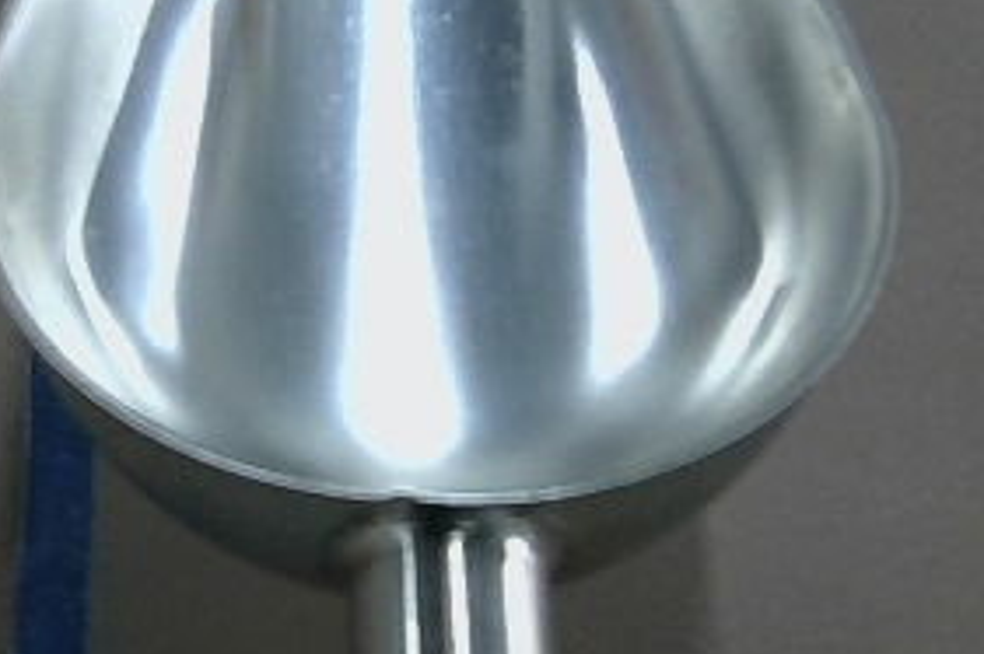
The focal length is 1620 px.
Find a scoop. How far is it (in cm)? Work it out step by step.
Pixel: (520, 124)
Edges: (153, 492), (890, 159)
Span in pixels = √((890 - 153)² + (492 - 159)²) = 809 px
Physical span ≈ 8.5 cm
Depth = focal length × physical span / span in pixels = 1620 × 8.5 / 809 = 17.0 cm
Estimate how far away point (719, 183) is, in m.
0.175
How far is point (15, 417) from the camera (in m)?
0.226
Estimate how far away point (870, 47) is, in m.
0.245
